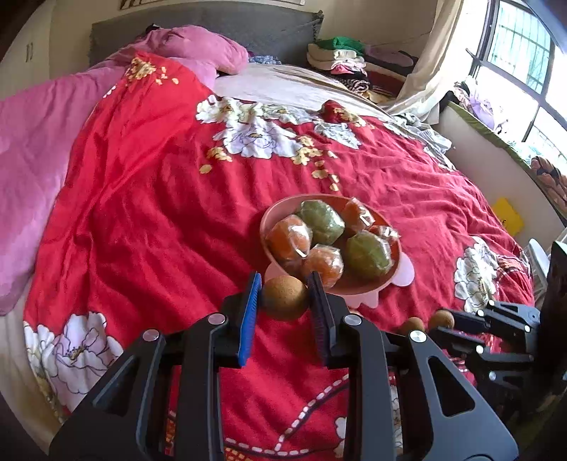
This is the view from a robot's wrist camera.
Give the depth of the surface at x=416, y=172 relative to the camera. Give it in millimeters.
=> 363 mm
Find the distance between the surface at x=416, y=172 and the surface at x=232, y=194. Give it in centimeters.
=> 35.1 cm
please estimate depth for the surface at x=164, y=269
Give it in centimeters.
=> 16.8 cm
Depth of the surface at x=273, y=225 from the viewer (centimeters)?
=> 22.0 cm
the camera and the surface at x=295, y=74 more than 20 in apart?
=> yes
